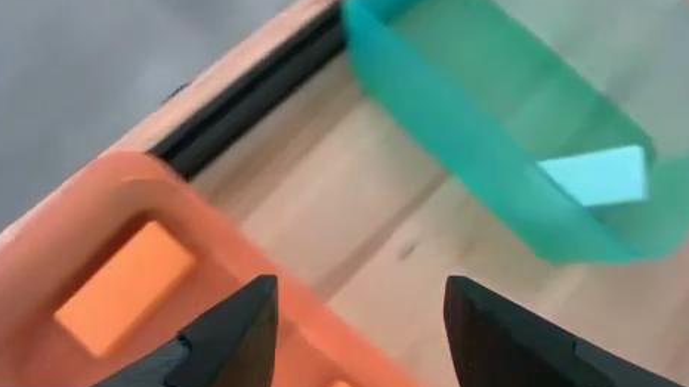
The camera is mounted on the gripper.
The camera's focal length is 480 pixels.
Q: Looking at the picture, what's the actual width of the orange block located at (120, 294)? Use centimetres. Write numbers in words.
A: Three centimetres
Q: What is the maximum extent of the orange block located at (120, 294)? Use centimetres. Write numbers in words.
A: Six centimetres
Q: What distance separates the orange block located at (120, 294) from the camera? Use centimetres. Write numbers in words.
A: Twenty-two centimetres
